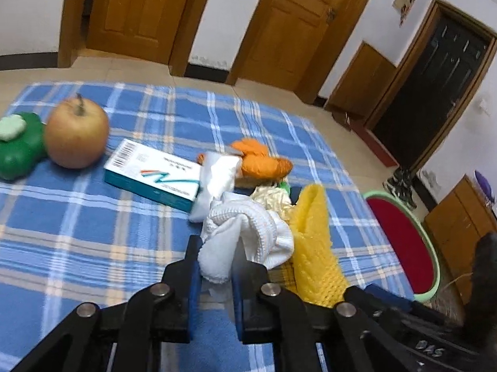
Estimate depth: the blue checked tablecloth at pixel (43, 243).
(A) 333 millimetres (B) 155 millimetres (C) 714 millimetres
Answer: B
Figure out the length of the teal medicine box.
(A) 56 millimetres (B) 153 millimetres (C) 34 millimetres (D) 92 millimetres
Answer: D
